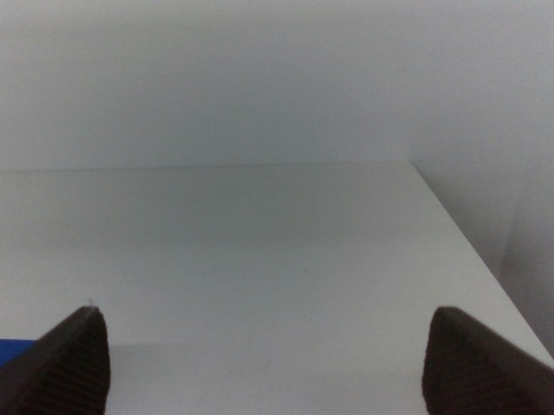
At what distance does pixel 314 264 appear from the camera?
0.469 metres

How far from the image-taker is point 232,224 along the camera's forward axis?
0.527m

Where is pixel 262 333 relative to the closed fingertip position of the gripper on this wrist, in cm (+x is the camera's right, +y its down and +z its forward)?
(-0.9, 6.2, 26.9)

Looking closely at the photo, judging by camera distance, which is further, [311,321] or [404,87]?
[404,87]

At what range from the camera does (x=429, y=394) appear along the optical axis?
12.0 centimetres

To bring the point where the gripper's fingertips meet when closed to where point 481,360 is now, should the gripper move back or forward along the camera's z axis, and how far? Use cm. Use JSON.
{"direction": "back", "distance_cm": 2.1}

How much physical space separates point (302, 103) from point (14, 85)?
34.1 cm

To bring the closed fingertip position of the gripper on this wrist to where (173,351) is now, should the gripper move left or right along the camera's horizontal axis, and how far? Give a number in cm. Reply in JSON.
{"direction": "left", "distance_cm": 7.1}

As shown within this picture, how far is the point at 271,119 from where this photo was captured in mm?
640

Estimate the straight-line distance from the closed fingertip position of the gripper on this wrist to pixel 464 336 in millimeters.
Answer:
41

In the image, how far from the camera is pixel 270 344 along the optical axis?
37.9cm

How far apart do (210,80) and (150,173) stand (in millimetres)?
133

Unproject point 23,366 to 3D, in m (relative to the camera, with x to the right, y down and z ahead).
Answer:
(-0.042, 0.026, 0.085)

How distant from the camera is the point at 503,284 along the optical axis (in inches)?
29.48

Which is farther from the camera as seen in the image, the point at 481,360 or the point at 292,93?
the point at 292,93

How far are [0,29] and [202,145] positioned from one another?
0.260 m

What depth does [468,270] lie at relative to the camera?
0.471 m

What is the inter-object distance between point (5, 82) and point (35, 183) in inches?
4.93

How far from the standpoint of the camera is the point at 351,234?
1.700 feet

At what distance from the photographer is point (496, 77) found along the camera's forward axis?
0.637 meters

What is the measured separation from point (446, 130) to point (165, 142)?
34.9 cm

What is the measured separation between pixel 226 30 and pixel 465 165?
13.70 inches

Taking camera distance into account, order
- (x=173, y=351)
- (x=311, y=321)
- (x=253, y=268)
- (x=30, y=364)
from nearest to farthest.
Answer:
(x=30, y=364) → (x=173, y=351) → (x=311, y=321) → (x=253, y=268)

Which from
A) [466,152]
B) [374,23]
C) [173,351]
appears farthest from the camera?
[466,152]

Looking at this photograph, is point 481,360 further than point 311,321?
No

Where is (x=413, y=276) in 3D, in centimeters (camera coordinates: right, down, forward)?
(11.8, 5.9, 46.1)

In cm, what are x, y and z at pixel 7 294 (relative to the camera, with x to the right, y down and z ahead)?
(-21.9, 7.1, 41.3)
